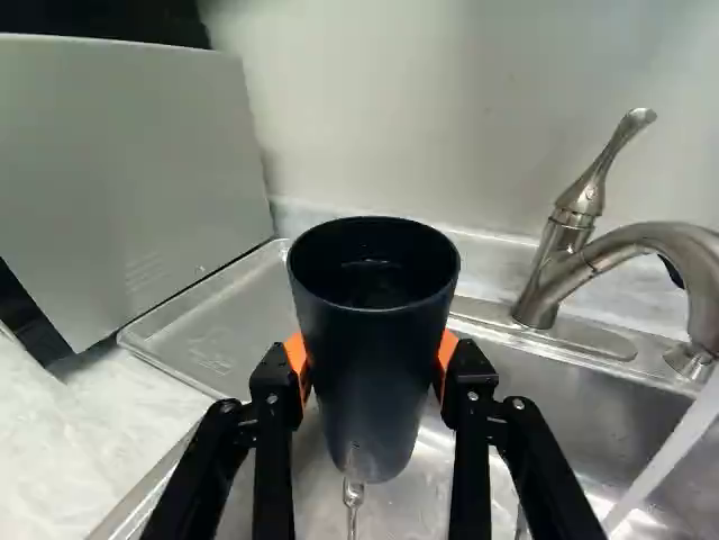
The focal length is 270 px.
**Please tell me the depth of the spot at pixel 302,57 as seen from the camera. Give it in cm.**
Estimated at 42.3 centimeters.

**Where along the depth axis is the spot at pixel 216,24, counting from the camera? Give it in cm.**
The spot at pixel 216,24 sits about 44.6 centimeters away.

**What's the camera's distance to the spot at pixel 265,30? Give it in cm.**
The spot at pixel 265,30 sits about 42.3 centimeters away.

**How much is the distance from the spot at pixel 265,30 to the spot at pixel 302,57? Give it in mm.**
Somewhere around 76 millimeters.

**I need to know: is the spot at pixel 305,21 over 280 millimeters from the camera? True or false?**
True.

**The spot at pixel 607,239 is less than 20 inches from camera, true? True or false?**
True.

